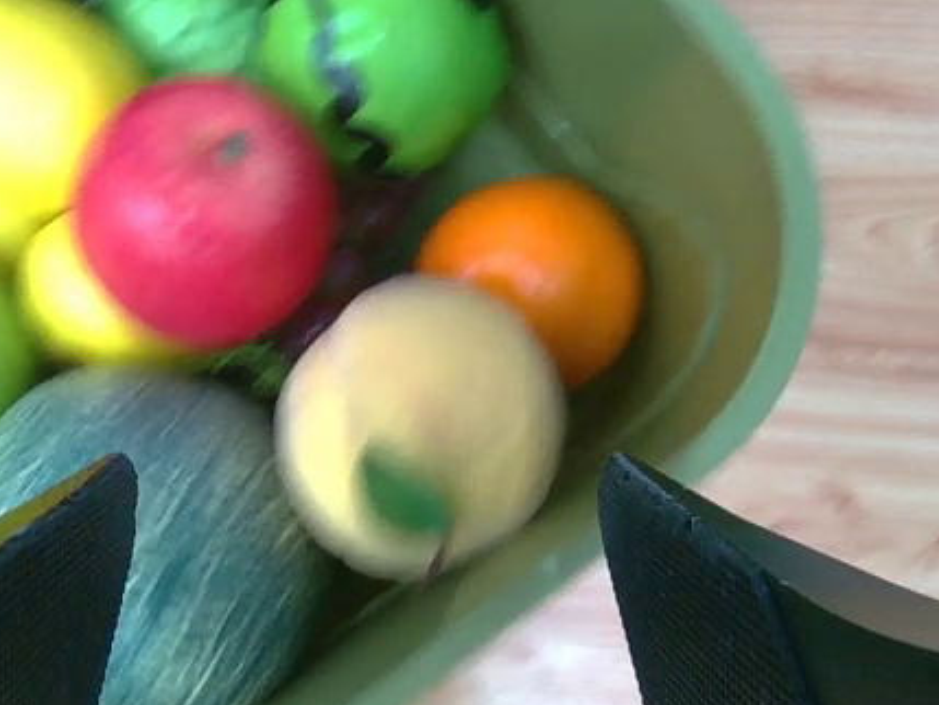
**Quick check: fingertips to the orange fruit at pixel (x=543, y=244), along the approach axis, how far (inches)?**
Still 5 inches.

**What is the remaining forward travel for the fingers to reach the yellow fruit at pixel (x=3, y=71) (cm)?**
Around 15 centimeters to go.

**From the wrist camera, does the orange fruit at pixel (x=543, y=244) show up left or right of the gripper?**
Right, as far as I can tell.

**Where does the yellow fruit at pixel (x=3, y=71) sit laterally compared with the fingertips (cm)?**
Something like 11 centimeters to the left.

